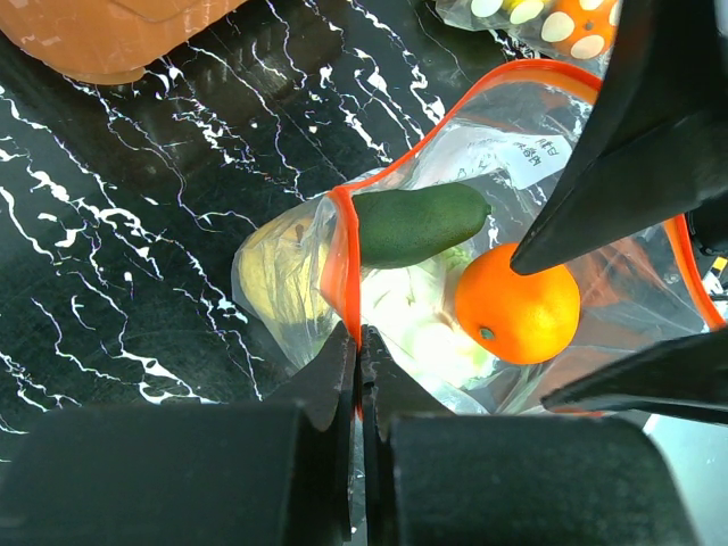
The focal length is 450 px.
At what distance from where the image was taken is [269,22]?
0.381 metres

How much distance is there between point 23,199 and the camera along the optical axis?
30.8 cm

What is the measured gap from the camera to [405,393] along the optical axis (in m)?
0.090

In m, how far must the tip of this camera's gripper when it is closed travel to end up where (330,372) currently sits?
0.050

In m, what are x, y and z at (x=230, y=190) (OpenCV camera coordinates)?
(-0.107, -0.069, 0.351)

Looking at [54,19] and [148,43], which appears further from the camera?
[148,43]

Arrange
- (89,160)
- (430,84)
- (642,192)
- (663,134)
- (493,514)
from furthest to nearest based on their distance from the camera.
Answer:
(430,84) > (89,160) > (642,192) > (663,134) > (493,514)

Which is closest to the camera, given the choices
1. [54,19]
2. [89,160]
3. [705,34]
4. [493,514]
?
[493,514]

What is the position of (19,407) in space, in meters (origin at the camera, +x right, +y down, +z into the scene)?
(-0.229, 0.087, 0.290)

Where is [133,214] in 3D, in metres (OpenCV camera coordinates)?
(-0.173, -0.047, 0.328)

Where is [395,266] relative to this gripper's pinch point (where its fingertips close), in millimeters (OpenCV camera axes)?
(20, -26, 130)

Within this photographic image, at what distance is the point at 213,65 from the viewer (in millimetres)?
361

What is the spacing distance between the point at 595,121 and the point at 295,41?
1.085 ft

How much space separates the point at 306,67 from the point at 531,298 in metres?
0.279

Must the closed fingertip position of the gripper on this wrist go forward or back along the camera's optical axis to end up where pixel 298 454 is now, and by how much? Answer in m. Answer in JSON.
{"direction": "back", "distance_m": 0.108}

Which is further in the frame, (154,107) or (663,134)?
(154,107)

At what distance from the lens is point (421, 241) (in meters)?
0.261

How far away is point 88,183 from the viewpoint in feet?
1.055

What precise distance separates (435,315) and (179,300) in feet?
0.616

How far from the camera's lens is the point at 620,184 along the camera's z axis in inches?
5.39

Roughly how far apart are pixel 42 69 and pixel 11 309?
17.7cm

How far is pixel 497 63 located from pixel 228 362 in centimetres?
38.5

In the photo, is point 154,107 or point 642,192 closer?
point 642,192

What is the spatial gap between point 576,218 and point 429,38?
1.135 feet

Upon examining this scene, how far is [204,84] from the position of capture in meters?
0.357

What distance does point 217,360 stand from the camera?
0.330 meters

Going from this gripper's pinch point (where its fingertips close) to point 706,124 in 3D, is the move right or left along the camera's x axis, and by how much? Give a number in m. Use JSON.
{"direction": "right", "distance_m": 0.095}
